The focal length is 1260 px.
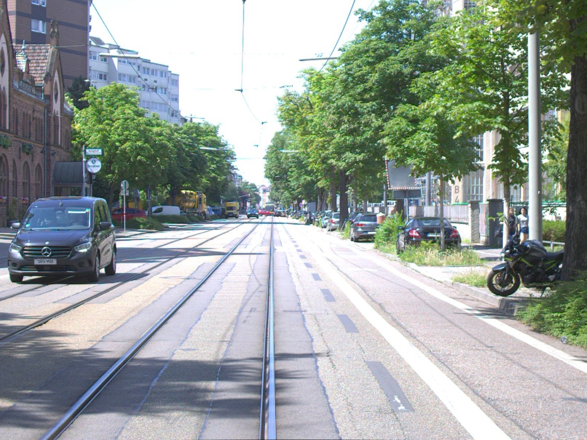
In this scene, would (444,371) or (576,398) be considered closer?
(576,398)

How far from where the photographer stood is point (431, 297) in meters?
23.5

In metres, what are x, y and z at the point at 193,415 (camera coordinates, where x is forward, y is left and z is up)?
(9.47, 0.75, -1.46)

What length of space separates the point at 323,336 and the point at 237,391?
4.87 metres

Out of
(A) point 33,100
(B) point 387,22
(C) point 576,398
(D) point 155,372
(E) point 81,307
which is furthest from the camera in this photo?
(A) point 33,100

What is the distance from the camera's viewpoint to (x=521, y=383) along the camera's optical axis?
37.9 feet

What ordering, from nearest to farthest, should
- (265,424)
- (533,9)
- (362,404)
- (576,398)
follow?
(265,424), (362,404), (576,398), (533,9)

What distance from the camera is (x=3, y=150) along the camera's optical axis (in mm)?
65951

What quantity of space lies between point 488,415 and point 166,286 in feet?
53.2

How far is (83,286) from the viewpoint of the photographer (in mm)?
24971

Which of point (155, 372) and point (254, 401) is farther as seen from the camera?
point (155, 372)

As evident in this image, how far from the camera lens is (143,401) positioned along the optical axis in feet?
33.3

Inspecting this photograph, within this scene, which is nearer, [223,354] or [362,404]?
[362,404]

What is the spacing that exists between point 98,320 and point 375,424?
8.81m

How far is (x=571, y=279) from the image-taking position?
20141 mm

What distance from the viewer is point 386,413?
960 cm

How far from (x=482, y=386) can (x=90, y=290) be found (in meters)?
13.6

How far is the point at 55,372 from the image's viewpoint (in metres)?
11.6

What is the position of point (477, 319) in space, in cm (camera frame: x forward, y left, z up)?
(1893, -277, -149)

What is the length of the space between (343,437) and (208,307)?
11543 mm

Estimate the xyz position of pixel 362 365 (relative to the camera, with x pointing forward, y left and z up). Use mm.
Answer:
(12415, -683, -1428)

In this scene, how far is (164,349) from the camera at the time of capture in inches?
544

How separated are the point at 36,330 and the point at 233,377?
5.05m
